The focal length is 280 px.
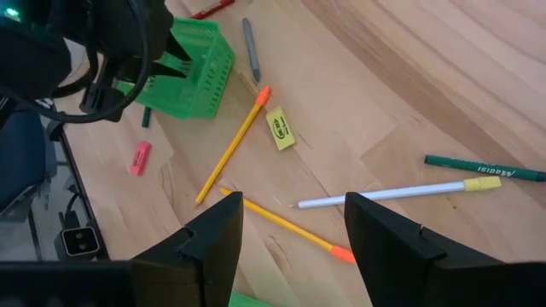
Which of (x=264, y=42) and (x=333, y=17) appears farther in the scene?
(x=264, y=42)

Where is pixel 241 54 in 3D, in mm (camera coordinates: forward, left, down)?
(353, 36, -130)

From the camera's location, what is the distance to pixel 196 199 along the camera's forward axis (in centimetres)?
35.7

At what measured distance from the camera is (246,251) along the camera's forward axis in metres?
0.316

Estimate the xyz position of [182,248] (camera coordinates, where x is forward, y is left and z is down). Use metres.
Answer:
(0.062, 0.020, 0.021)

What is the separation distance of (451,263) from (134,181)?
43.4 cm

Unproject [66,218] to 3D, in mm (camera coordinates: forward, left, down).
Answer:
(431, 318, 99)

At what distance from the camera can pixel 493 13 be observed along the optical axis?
23.7cm

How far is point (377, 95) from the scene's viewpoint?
0.272 metres

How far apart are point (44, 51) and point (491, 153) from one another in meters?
0.340

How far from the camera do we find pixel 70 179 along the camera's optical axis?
1.613 ft

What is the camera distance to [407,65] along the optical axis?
263mm

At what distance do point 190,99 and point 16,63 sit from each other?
20.9 cm

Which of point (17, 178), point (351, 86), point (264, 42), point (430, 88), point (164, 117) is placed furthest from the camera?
point (17, 178)

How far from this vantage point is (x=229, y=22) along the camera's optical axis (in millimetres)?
369

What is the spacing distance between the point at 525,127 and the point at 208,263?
0.890ft

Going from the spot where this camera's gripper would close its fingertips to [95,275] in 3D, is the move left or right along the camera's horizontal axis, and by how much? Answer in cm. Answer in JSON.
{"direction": "left", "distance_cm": 3.3}

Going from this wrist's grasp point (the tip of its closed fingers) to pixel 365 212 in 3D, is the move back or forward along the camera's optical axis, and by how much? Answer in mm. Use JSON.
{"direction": "back", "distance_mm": 22}

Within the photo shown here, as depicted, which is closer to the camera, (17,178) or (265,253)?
(265,253)

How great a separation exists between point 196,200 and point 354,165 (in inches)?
7.78

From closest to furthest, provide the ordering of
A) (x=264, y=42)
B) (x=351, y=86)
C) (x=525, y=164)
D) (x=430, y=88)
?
(x=525, y=164)
(x=430, y=88)
(x=351, y=86)
(x=264, y=42)

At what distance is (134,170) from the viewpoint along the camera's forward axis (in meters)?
0.411

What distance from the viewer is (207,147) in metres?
0.360

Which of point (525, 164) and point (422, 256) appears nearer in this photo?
point (422, 256)

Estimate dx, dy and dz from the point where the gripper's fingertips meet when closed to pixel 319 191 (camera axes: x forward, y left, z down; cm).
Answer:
(17.7, -4.0, 1.8)

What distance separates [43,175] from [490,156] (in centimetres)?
157.4

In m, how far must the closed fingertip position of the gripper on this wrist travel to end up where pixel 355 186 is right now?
0.178
